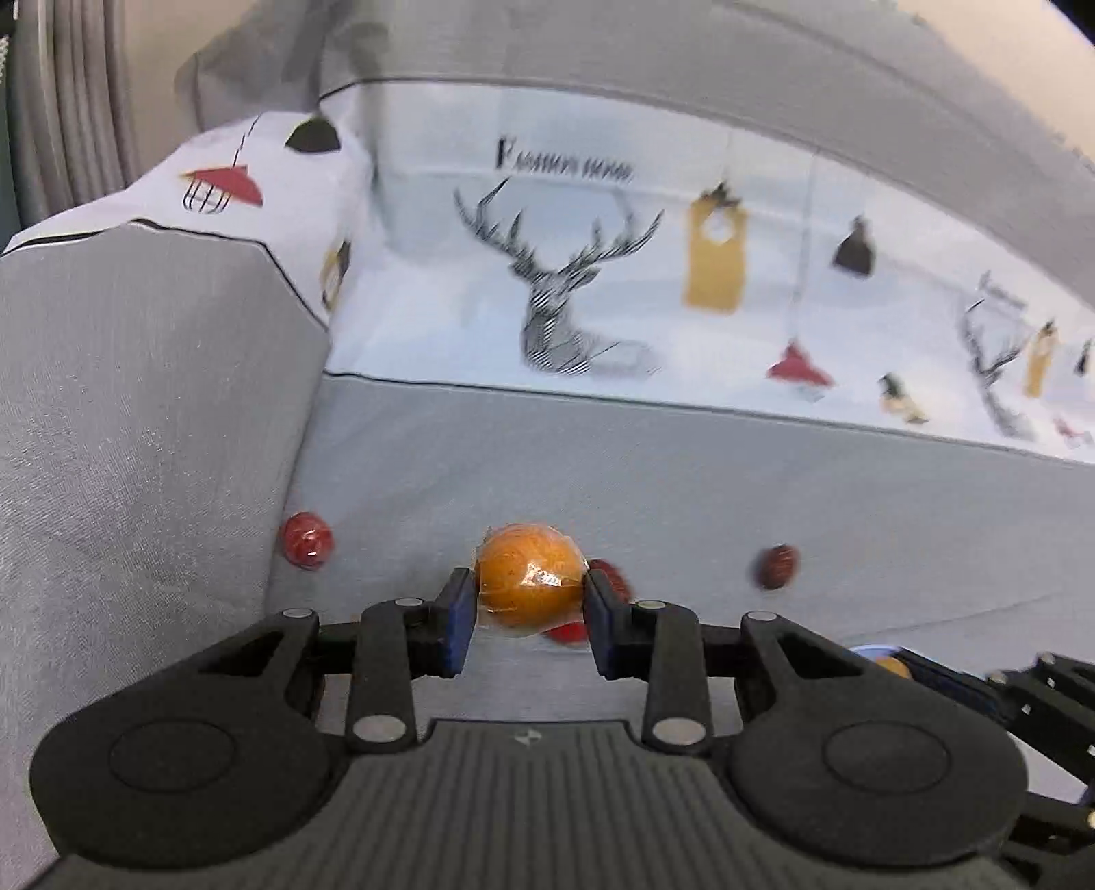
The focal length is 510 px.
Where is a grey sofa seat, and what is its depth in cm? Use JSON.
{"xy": [753, 493], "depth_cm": 35.8}
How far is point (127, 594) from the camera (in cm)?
15.5
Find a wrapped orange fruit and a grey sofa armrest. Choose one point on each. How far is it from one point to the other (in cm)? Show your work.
Wrapped orange fruit: pixel (531, 579), depth ≈ 15.5 cm
Grey sofa armrest: pixel (137, 425), depth ≈ 17.6 cm
Difference across the image ≈ 18.2 cm
Depth difference = 17.6 - 15.5 = 2.1 cm
Total distance = √(difference across the image² + depth difference²) = √(18.2² + 2.1²) = 18.3 cm
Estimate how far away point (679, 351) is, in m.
0.46
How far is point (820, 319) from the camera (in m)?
0.47
